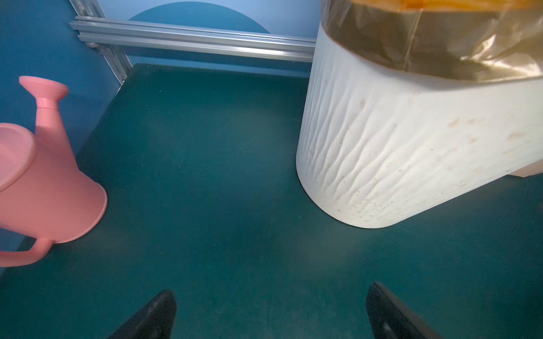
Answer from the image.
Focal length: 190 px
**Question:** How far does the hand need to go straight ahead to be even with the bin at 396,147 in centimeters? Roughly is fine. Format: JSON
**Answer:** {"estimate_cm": 9}

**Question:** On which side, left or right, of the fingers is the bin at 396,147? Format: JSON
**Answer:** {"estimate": "right"}

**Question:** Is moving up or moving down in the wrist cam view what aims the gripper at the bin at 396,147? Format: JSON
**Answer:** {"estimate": "up"}

